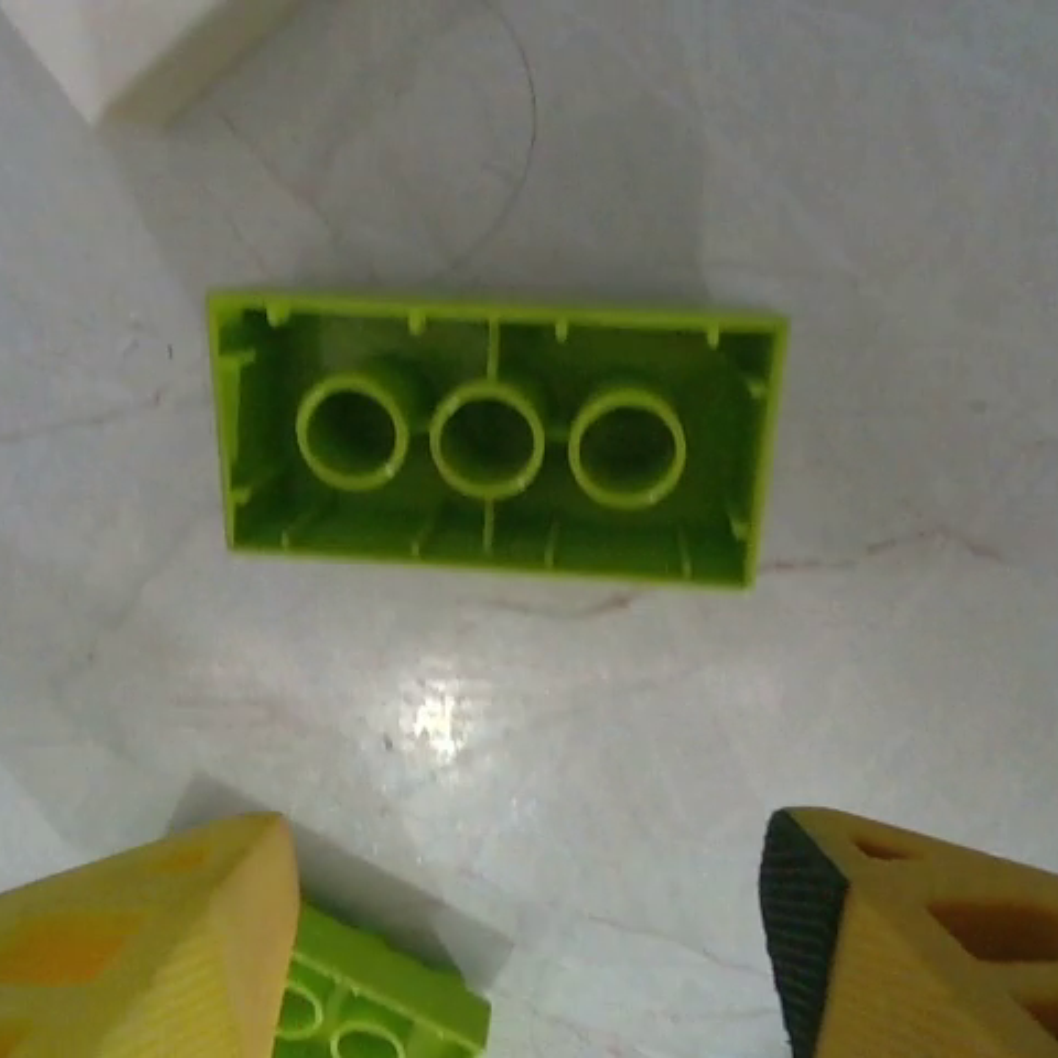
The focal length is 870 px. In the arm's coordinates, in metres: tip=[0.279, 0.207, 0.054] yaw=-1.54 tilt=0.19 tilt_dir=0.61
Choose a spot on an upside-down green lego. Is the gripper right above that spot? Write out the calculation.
Upside-down green lego: pixel (494, 441)
Where the gripper would land: (557, 677)
Error right in the picture ~ -0.007 m
Error up in the picture ~ 0.039 m
Picture right, in the arm's axes = (cos(yaw), sin(yaw)) = (cos(-1.54), sin(-1.54)) = (0.031, -1.000)
Picture up, in the arm's axes = (-sin(yaw), cos(yaw)) = (1.000, 0.031)
Move = error right * picture right + error up * picture up = -0.007 * (0.031, -1.000) + 0.039 * (1.000, 0.031) = (0.039, 0.008) m
New position = tip + move = (0.279, 0.207) + (0.039, 0.008) = (0.318, 0.215) m
Distance to move = sqrt(0.039**2 + 0.008**2) = 0.040 m
Lined up (within 0.02 m)? 0.040 >= 0.02, so no
